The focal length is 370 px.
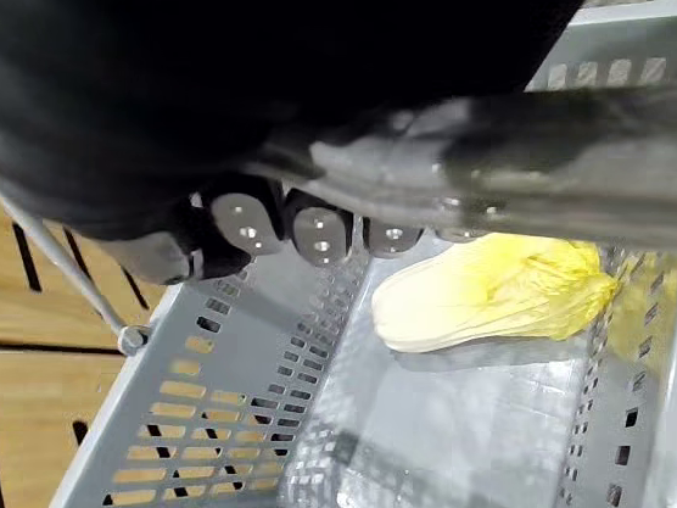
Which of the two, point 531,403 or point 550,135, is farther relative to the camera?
point 531,403

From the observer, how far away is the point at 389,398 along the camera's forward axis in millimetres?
321

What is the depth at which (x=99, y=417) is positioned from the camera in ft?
0.657

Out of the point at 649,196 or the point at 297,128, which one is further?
the point at 297,128

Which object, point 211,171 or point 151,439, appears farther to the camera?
point 151,439

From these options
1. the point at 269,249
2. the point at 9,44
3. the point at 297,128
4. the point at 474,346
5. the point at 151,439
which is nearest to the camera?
the point at 9,44

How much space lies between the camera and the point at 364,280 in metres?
0.383

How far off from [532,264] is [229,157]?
0.268 meters

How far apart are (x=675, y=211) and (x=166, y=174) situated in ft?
0.228

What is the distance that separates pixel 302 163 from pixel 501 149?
0.031 meters

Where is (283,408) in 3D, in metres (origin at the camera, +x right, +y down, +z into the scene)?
(-0.049, 0.137, 0.318)

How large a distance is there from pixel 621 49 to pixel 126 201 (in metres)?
0.235

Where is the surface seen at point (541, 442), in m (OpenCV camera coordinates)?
(0.145, 0.136, 0.263)

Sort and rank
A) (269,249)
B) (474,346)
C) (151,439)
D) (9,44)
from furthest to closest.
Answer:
(474,346)
(151,439)
(269,249)
(9,44)

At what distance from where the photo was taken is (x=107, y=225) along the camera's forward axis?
7.1 centimetres

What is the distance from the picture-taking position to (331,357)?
0.359 meters

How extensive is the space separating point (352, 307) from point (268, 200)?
0.300m

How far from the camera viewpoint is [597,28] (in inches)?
7.35

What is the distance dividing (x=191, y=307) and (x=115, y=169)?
18.7 cm

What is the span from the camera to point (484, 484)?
270mm

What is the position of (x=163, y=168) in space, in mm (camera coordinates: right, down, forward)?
(-29, -14, 60)

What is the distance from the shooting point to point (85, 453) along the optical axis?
0.192 m

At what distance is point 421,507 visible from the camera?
11.07 inches
